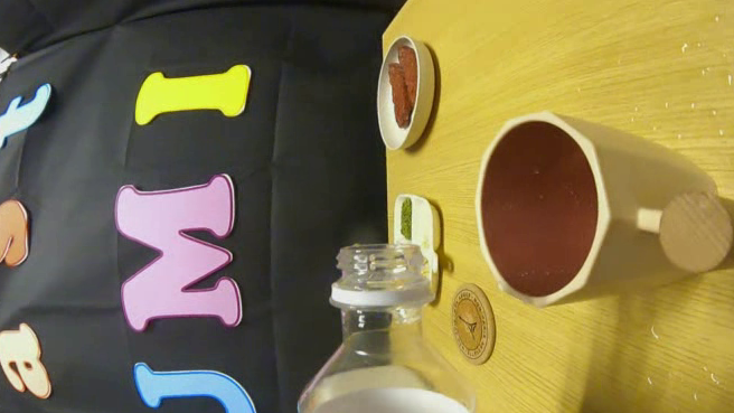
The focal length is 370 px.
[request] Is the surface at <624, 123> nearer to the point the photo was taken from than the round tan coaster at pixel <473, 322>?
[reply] yes
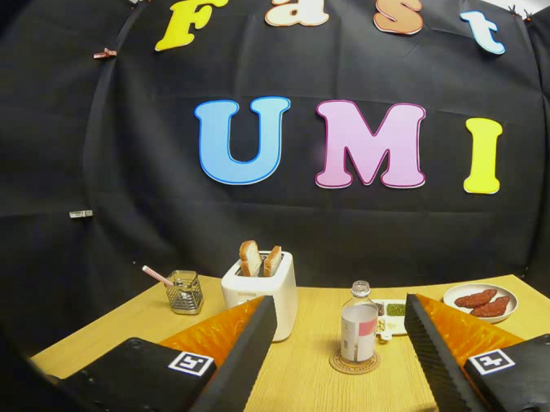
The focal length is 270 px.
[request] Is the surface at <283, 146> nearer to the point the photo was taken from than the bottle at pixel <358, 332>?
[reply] no
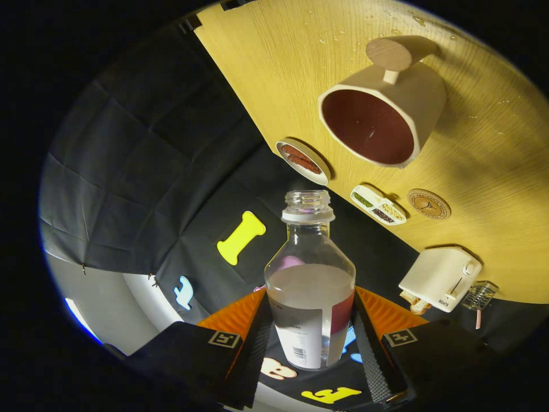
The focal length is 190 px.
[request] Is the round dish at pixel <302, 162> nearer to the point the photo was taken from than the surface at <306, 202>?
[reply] no
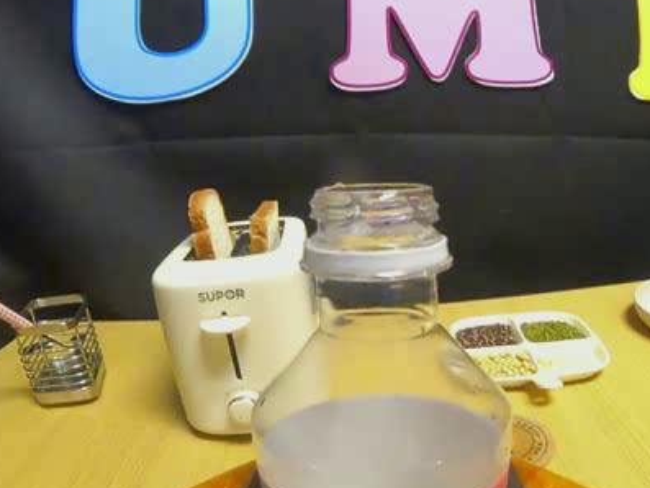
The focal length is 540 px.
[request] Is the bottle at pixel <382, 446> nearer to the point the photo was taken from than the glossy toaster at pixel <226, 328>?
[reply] yes
